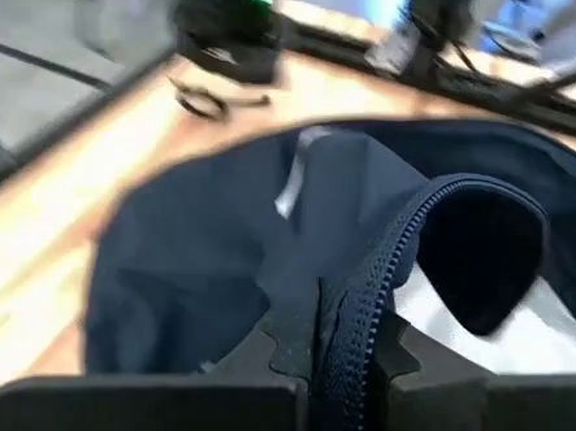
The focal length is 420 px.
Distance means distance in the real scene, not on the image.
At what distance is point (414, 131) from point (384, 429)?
1.254 feet

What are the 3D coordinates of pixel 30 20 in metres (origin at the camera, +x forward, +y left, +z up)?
(2.679, 1.651, 1.254)

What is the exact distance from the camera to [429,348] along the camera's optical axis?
0.215 feet

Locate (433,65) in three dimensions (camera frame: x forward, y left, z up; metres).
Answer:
(0.643, -0.221, 0.228)

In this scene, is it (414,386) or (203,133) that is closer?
(414,386)

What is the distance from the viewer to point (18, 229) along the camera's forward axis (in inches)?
17.33

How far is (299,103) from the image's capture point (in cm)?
62.3

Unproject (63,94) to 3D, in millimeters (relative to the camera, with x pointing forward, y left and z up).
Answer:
(2177, 1171, 633)

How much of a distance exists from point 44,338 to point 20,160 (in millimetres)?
236

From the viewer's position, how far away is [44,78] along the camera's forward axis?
2.26 m

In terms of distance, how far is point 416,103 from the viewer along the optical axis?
643 mm

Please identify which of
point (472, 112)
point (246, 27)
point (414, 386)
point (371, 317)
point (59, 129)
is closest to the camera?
point (414, 386)

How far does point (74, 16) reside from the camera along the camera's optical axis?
107.90 inches

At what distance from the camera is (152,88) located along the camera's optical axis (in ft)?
2.04

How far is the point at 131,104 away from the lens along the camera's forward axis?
0.59 meters

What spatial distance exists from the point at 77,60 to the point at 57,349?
248.1 centimetres

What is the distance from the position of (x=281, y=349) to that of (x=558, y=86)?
2.216 ft

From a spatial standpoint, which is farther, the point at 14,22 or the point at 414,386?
the point at 14,22

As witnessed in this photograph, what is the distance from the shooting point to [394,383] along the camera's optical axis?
0.186ft

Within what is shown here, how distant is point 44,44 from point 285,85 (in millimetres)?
2476

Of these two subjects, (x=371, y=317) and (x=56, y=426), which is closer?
(x=56, y=426)

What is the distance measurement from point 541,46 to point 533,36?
0.334 feet

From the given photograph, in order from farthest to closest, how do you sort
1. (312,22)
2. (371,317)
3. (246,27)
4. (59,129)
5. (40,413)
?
(312,22) > (59,129) > (246,27) > (371,317) > (40,413)
